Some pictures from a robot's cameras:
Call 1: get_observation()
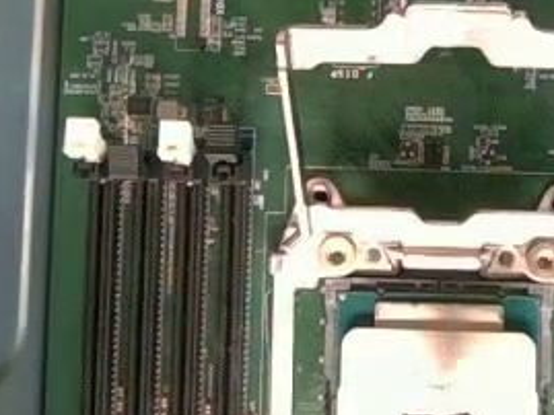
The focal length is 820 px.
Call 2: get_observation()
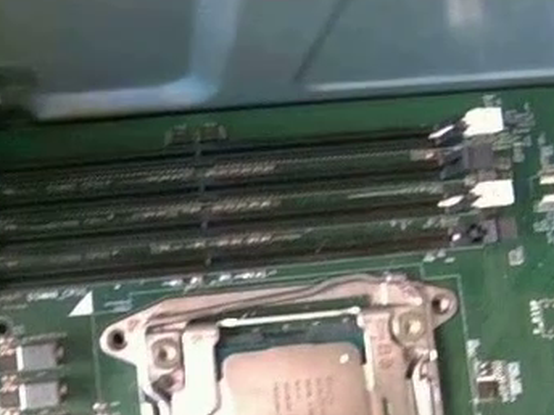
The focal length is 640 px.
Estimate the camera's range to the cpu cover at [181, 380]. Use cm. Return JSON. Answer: {"result_cm": 17.1}
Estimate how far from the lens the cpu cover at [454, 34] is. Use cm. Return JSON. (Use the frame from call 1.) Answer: {"result_cm": 12.9}
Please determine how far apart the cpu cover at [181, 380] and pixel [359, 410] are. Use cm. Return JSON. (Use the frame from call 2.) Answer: {"result_cm": 5.0}
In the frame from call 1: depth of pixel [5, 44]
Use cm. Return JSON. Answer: {"result_cm": 18.0}
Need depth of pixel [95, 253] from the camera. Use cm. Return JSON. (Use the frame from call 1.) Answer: {"result_cm": 19.5}
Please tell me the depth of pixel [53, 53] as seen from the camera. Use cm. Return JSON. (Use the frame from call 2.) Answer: {"result_cm": 14.8}
